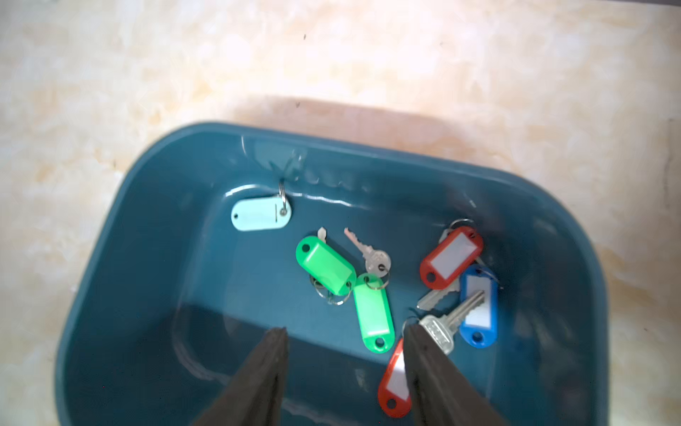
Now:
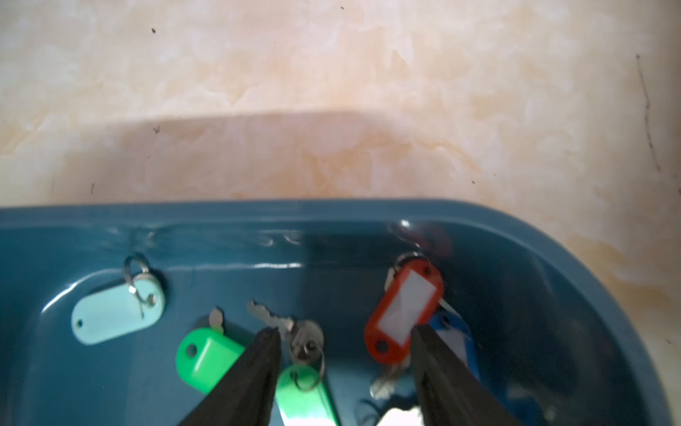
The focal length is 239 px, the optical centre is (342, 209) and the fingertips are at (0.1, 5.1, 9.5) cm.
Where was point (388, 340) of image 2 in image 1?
[436, 273]
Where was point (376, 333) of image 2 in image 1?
[428, 267]
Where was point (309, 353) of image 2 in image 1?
[379, 271]
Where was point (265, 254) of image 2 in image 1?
[361, 199]
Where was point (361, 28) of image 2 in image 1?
[452, 60]
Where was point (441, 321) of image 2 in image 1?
[475, 270]
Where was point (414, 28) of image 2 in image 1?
[493, 68]
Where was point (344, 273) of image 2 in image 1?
[412, 225]
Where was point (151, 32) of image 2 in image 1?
[303, 37]
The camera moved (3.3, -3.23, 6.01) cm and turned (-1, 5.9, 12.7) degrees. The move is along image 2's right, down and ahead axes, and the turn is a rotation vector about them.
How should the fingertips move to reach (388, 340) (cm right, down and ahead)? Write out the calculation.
Same point in image 1: (436, 273)
Lens distortion: small
With the camera's turn undone = (436, 273) rotated by (1, -5.9, -12.7) degrees = (419, 248)
Parallax in y = 248 - 340 = -92 px
Pixels from centre = 248 - 209 = 39 px
Depth = (focal length × move down - pixels from centre × move ahead) / parallax = (239 × (-3.23) - 39 × 6.01) / (-92) = (-771.97 - 234.39) / (-92) = -1006.36 / (-92) = 10.9 cm
Right of the camera ≈ 2.1 cm
Down from the camera ≈ 5.5 cm
From the fingertips = (right, down, depth) - fingertips = (2.1, 5.5, 10.9) - (0.1, 5.1, 9.5) = (2.0, 0.4, 1.4) cm
If I closed now, would that point be between the fingertips? maybe
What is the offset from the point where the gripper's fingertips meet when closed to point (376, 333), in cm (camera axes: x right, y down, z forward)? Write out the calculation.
Same point in image 1: (428, 267)
Lens distortion: small
With the camera's turn undone = (428, 267) rotated by (1, -5.9, -12.7) degrees = (411, 244)
Parallax in y = 244 - 333 = -89 px
Pixels from centre = 244 - 209 = 35 px
Depth = (focal length × move down - pixels from centre × move ahead) / parallax = (239 × (-3.23) - 35 × 6.01) / (-89) = (-771.97 - 210.35) / (-89) = -982.32 / (-89) = 11.0 cm
Right of the camera ≈ 1.5 cm
Down from the camera ≈ 5.3 cm
From the fingertips = (right, down, depth) - fingertips = (1.5, 5.3, 11.0) - (0.1, 5.1, 9.5) = (1.4, 0.2, 1.5) cm
If I closed now, would that point be between the fingertips? maybe
